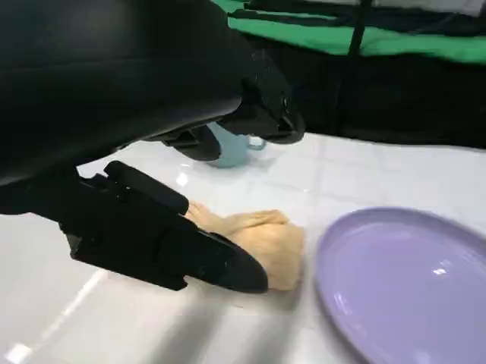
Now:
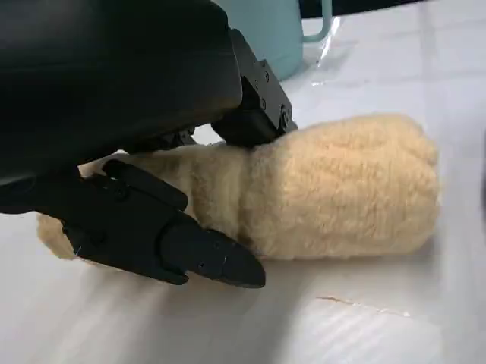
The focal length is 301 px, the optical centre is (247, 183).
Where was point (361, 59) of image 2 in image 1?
[282, 167]
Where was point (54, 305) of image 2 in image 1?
[56, 292]
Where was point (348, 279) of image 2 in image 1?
[247, 297]
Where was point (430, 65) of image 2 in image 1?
[316, 185]
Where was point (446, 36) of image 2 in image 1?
[330, 168]
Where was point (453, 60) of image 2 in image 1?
[328, 186]
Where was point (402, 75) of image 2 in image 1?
[301, 187]
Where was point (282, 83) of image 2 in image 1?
[230, 168]
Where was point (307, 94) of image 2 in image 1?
[245, 182]
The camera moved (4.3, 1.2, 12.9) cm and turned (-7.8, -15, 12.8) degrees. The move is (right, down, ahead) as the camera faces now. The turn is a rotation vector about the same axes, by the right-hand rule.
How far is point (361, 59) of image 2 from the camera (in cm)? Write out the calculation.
In image 1: (282, 167)
Lens distortion: small
Corrected for the turn = (282, 167) rotated by (7.8, 15, -12.8) degrees = (358, 106)
Disparity in y = 106 - 59 = 47 px
Pixels from centre = 106 - 183 = -77 px
Depth = (focal length · move down - pixels from centre · move ahead) / disparity = (301 · 1.2 - (-77) · 12.9) / 47 = (361.2 - (-993.3)) / 47 = 1354.5 / 47 = 28.8 cm
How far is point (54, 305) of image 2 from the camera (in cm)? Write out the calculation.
In image 1: (56, 292)
Lens distortion: small
Corrected for the turn = (56, 292) rotated by (7.8, 15, -12.8) degrees = (177, 264)
Disparity in x = 177 - 54 = 123 px
Pixels from centre = 177 - 247 = -70 px
Depth = (focal length · move right - pixels from centre · move ahead) / disparity = (301 · 4.3 - (-70) · 12.9) / 123 = (1294.3 - (-903)) / 123 = 2197.3 / 123 = 17.9 cm
